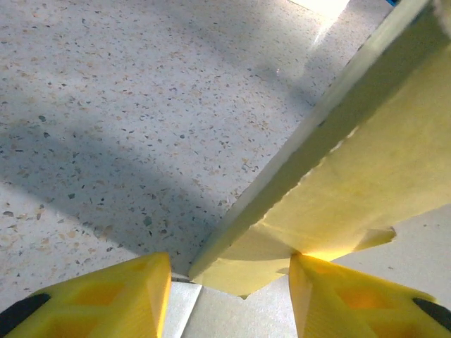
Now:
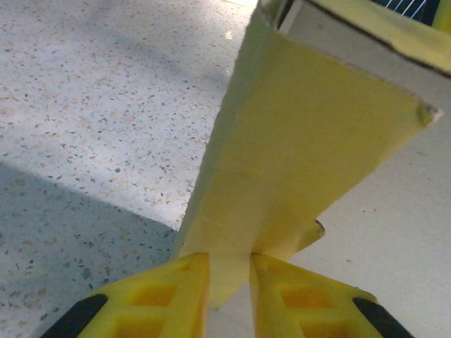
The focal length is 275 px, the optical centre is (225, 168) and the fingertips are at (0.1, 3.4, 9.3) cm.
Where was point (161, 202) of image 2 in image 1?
[218, 173]
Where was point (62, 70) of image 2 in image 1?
[141, 37]
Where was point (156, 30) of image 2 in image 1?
[226, 17]
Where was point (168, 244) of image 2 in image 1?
[220, 212]
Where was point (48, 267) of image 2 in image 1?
[115, 208]
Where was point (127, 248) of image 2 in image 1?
[185, 208]
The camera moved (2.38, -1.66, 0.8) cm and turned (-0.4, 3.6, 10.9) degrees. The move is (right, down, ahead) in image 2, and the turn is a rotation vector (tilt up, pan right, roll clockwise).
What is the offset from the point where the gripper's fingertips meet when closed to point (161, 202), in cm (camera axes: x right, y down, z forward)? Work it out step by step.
In image 1: (218, 173)
Lens distortion: small
Corrected for the turn = (218, 173) rotated by (0.4, -3.6, -10.9) degrees = (202, 174)
Disparity in x = 202 - 161 = 41 px
Pixels from centre = 202 - 225 = -23 px
Depth = (focal length * move right - pixels from centre * move ahead) / disparity = (275 * 2.38 - (-23) * 0.8) / 41 = (654.5 - (-18.4)) / 41 = 672.9 / 41 = 16.4 cm
Right of the camera = (x - centre x) * depth / focal length = (161 - 225) * 16.4 / 275 = -3.8 cm
Down from the camera = (y - centre y) * depth / focal length = (202 - 168) * 16.4 / 275 = 2.0 cm
From the fingertips = (right, down, depth) - fingertips = (-3.8, 2.0, 16.4) - (0.1, 3.4, 9.3) = (-3.9, -1.4, 7.1) cm
Would closing now pinch that exact spot? no
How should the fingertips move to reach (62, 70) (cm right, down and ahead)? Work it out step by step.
In image 1: (141, 37)
Lens distortion: small
Corrected for the turn = (141, 37) rotated by (0.4, -3.6, -10.9) degrees = (97, 52)
Disparity in x = 97 - 62 = 35 px
Pixels from centre = 97 - 225 = -128 px
Depth = (focal length * move right - pixels from centre * move ahead) / disparity = (275 * 2.38 - (-128) * 0.8) / 35 = (654.5 - (-102.4)) / 35 = 756.9 / 35 = 21.6 cm
Right of the camera ≈ -13.0 cm
Down from the camera ≈ -7.8 cm
From the fingertips = (right, down, depth) - fingertips = (-13.0, -7.8, 21.6) - (0.1, 3.4, 9.3) = (-13.1, -11.2, 12.3) cm
Would closing now pinch that exact spot? no
